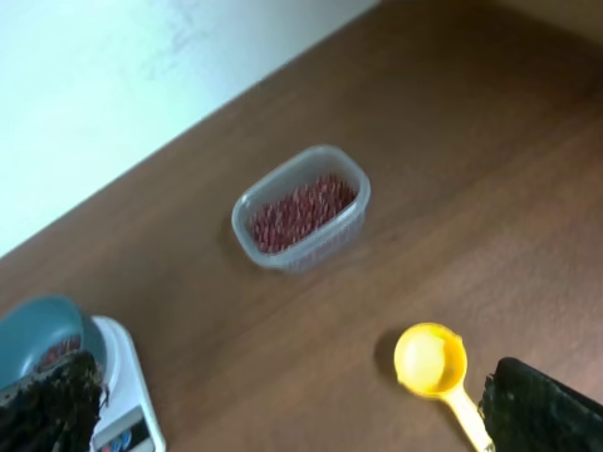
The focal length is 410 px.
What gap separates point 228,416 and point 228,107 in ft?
1.686

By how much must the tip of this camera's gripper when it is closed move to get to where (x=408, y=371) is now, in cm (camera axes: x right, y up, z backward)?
(10.2, -10.2, -28.9)

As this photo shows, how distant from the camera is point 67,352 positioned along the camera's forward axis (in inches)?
20.09

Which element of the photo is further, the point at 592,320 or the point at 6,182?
the point at 6,182

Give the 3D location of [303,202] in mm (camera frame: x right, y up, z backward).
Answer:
(2, 29, -515)

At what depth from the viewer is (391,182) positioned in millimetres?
538

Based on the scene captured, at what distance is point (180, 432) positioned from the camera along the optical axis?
0.455 m

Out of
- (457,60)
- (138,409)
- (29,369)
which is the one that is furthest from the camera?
(457,60)

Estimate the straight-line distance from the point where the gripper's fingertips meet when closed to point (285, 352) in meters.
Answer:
0.386

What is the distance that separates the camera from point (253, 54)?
2.305 ft

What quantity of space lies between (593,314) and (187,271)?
0.474 meters

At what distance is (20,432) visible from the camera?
0.069 m

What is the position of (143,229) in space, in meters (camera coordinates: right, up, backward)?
(-0.249, -0.005, -0.642)

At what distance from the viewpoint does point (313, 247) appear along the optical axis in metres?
0.445

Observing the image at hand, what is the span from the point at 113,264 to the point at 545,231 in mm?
585

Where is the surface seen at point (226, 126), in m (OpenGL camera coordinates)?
(-0.130, 0.173, -0.707)

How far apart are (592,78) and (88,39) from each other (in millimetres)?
679

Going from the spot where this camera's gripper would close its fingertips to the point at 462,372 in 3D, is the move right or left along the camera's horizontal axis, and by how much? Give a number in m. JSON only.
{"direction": "right", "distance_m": 0.146}

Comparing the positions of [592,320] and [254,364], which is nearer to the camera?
[592,320]

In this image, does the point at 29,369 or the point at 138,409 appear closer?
the point at 138,409

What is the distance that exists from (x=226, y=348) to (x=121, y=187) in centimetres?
38.5

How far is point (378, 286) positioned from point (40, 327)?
16.82 inches

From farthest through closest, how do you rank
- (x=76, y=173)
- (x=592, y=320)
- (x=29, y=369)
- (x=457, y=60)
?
(x=76, y=173)
(x=457, y=60)
(x=29, y=369)
(x=592, y=320)

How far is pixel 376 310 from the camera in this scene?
1.496 feet

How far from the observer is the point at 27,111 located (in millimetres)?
590

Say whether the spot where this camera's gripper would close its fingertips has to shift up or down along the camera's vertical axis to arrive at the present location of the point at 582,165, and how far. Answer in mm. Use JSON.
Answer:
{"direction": "up", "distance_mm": 104}

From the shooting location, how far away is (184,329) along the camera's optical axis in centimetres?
52.3
